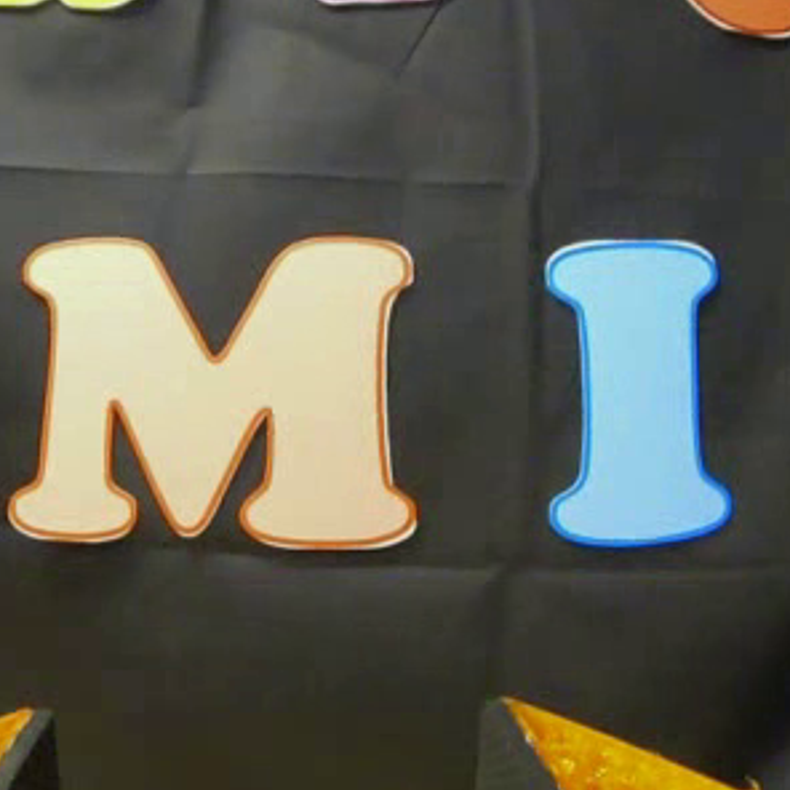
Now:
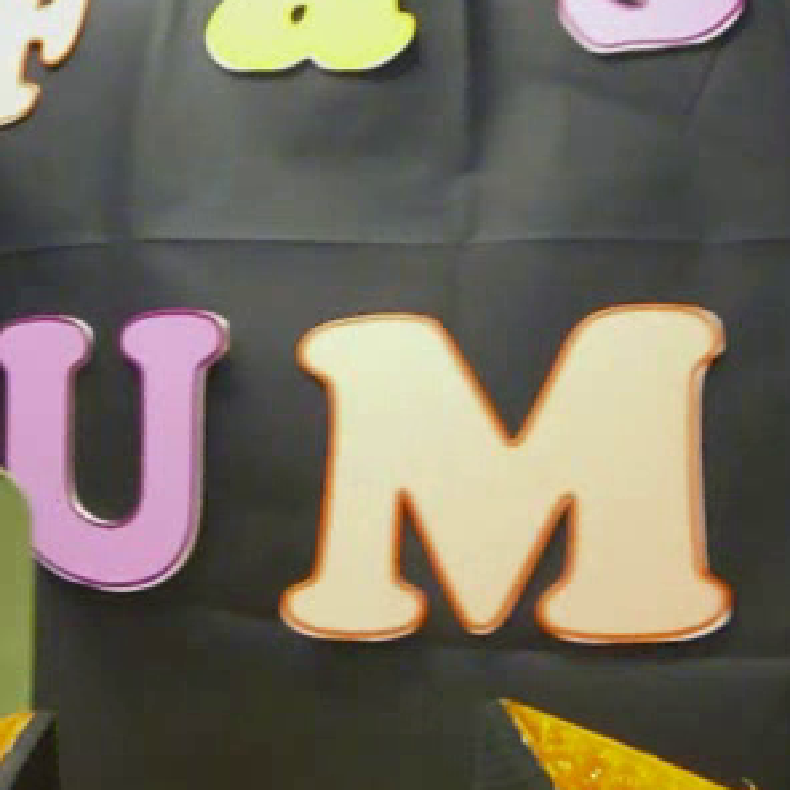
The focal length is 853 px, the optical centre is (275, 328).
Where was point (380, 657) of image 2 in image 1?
[97, 558]
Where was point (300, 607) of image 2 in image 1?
[24, 510]
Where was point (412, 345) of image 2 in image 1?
[127, 267]
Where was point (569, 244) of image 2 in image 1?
[279, 178]
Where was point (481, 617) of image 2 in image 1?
[187, 522]
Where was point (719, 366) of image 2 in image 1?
[407, 297]
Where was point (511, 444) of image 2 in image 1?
[213, 361]
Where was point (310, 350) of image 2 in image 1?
[34, 270]
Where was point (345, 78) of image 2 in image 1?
[87, 16]
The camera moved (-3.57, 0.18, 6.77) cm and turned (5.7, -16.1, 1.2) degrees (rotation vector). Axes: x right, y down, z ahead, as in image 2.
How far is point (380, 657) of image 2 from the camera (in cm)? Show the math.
Same point in image 1: (97, 558)
Lens distortion: too large to triangulate
Depth ≈ 65.1 cm
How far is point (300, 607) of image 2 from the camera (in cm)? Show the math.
Same point in image 1: (24, 510)
Lens distortion: too large to triangulate
Depth ≈ 68.7 cm
